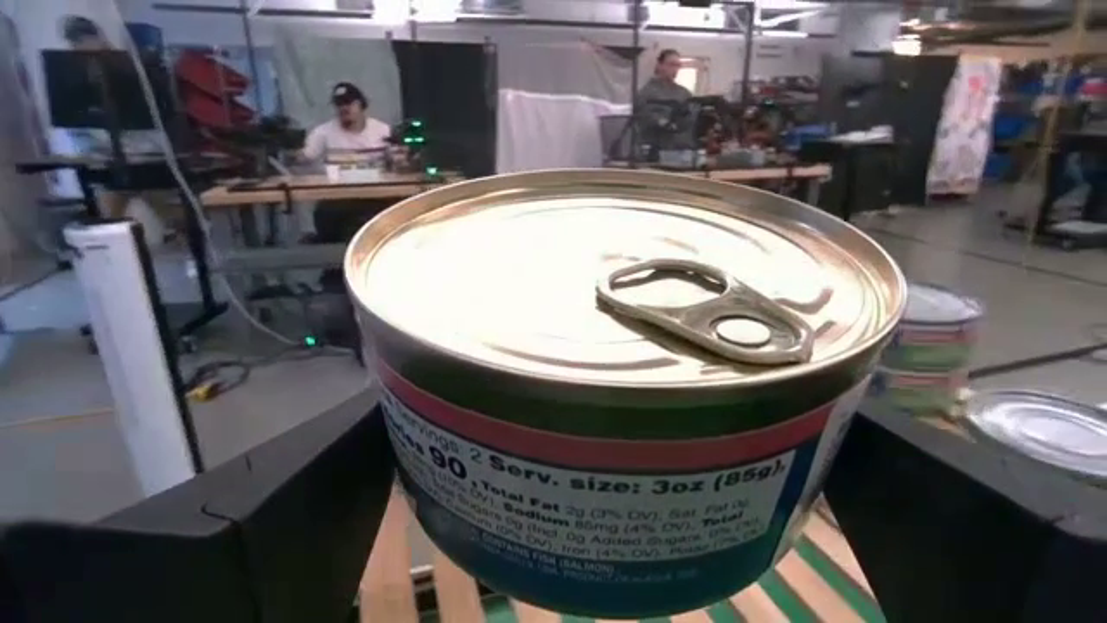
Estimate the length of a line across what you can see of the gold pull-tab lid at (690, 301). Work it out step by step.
Actual size ≈ 3.3 cm
Edges: (614, 271), (811, 348)
Apparent size = √((811 − 614)² + (348 − 271)²) = 212 px
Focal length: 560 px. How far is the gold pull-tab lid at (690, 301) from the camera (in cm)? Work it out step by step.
Depth = focal length × actual size ÷ apparent size = 560 × 3.3 ÷ 212 = 8.7 cm
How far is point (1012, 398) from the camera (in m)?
0.30
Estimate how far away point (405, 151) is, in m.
3.04
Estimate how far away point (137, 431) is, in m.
1.61
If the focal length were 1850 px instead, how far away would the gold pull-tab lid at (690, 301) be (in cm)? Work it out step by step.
Depth = focal length × actual size ÷ apparent size = 1850 × 3.3 ÷ 212 = 28.8 cm
